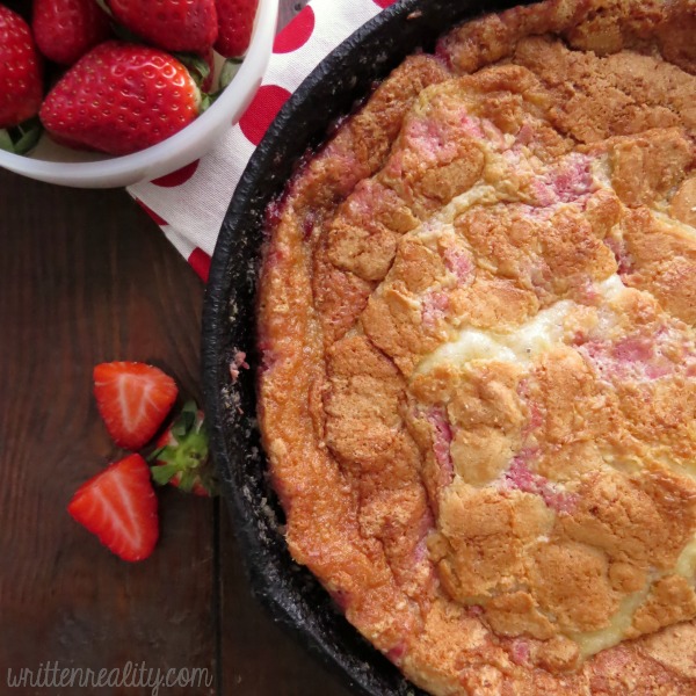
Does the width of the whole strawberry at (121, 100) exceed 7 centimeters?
nope
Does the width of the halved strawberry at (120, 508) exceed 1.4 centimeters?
yep
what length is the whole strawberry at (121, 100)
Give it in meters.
0.045 meters or so.
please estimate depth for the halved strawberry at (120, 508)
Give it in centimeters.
The depth is 40.1 centimeters.
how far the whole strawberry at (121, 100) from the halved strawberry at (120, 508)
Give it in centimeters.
About 13.2 centimeters.
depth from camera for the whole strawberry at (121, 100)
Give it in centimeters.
It's roughly 35.3 centimeters from the lens.
